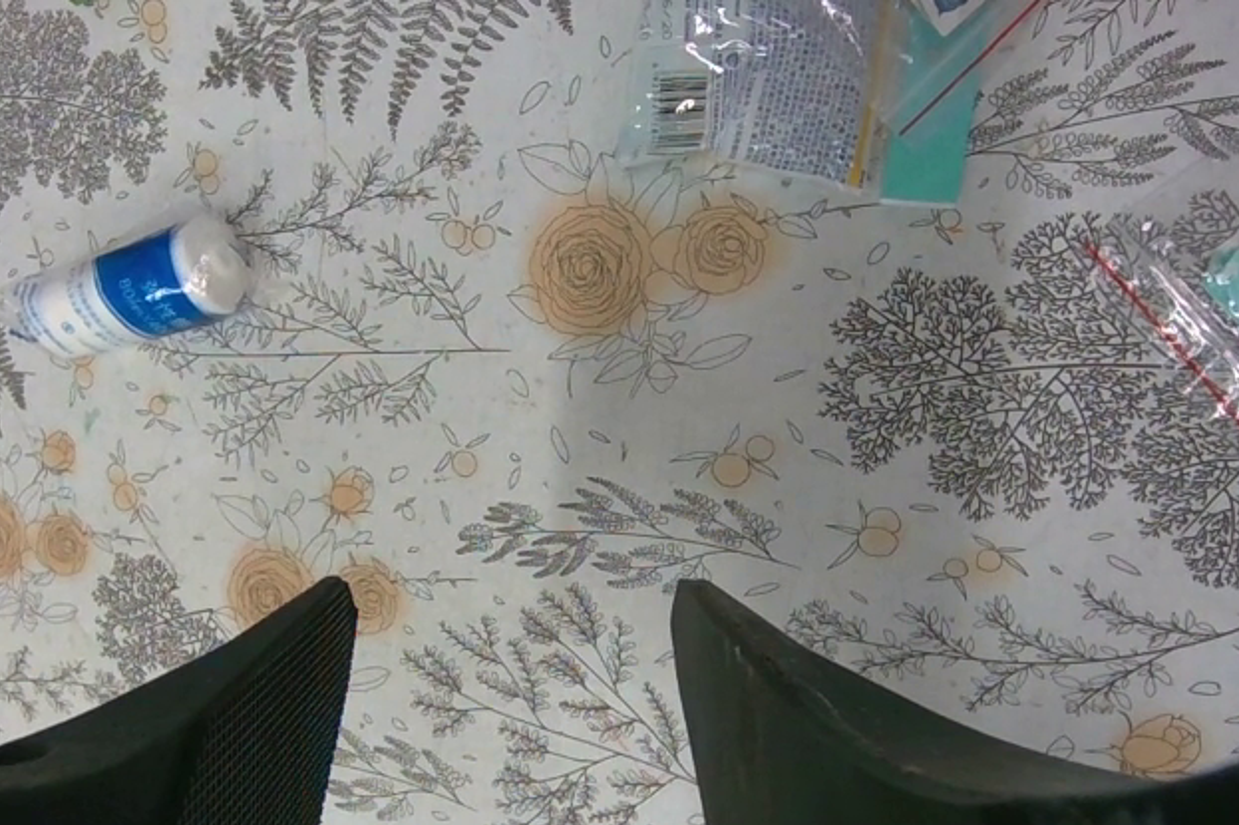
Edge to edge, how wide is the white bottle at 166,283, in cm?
I'd put it at 3 cm.
